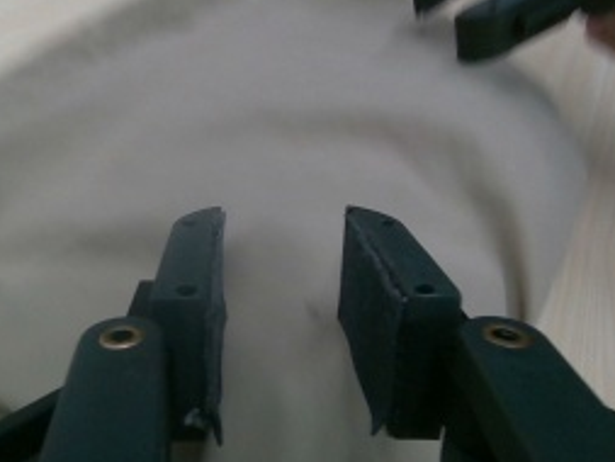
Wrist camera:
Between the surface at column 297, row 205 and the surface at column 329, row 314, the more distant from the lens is the surface at column 297, row 205.
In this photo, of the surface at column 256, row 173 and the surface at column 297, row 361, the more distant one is the surface at column 256, row 173.
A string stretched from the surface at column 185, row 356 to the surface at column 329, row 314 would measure 4.6 in.
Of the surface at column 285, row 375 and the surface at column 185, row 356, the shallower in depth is the surface at column 185, row 356.
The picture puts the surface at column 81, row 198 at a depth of 6.9 in.
